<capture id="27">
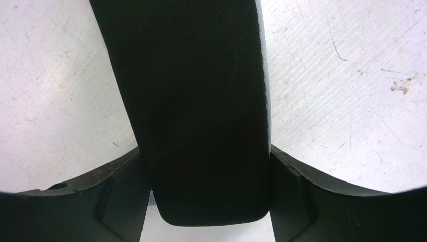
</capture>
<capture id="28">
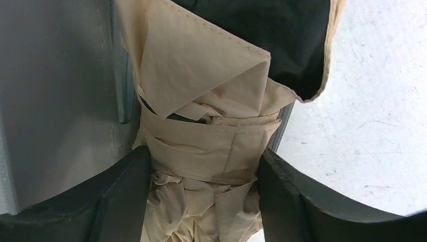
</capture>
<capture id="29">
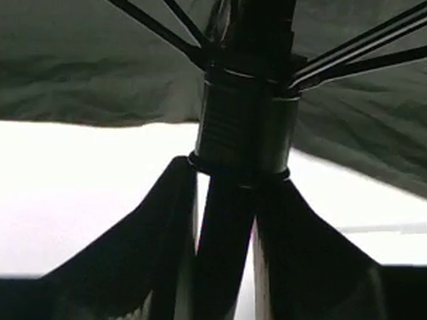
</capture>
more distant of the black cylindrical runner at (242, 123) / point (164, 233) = The black cylindrical runner at (242, 123).
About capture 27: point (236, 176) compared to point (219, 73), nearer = Point (219, 73).
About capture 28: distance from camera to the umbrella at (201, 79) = 9.7 centimeters.
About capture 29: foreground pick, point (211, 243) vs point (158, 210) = Point (158, 210).
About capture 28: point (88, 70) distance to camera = 13.8 centimeters.
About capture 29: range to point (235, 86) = 12.7 centimeters.
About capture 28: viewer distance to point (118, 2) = 9.3 centimeters.
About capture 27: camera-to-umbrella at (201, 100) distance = 10.3 centimeters.
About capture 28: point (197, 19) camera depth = 9.0 centimeters.
